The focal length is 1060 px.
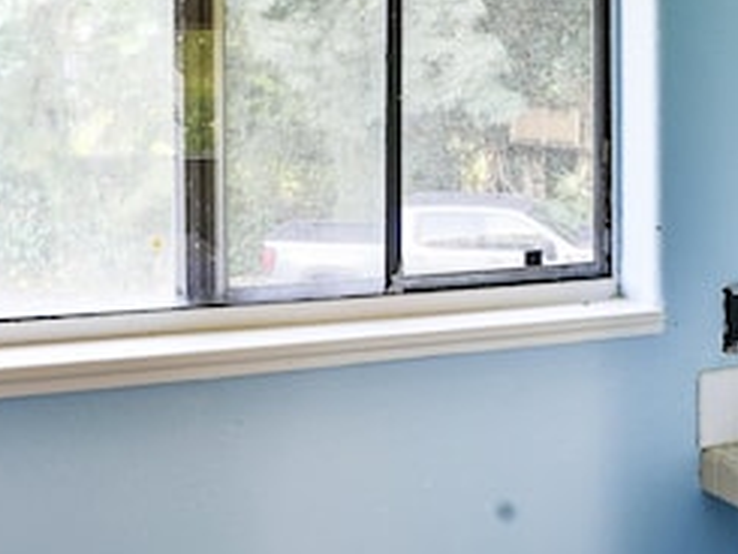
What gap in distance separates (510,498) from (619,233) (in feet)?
1.41

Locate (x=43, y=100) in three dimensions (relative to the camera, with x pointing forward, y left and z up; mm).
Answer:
(1387, 399, 224)

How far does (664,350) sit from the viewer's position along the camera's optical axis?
1596 millimetres

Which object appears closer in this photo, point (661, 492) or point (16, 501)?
point (16, 501)

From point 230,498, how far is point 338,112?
0.52 metres

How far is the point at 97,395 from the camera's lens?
1352mm

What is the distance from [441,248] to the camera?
1580 mm

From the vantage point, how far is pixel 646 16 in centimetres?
152

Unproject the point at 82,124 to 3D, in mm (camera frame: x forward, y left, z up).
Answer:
(1407, 356, 197)

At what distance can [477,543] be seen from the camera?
1535mm

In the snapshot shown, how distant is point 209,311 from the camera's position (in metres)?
1.46

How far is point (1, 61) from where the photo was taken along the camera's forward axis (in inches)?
53.8

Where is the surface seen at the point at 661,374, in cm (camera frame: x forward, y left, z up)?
(160, -45, -15)

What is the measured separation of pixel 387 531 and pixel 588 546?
0.32 m

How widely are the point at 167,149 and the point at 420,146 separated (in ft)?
1.15

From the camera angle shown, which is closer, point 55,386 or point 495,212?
point 55,386

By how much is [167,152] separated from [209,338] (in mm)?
250

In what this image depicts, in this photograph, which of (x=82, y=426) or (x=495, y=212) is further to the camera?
(x=495, y=212)

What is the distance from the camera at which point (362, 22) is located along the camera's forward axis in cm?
149

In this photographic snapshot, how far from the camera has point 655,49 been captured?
1513 millimetres

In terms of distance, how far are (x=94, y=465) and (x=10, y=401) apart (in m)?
0.12
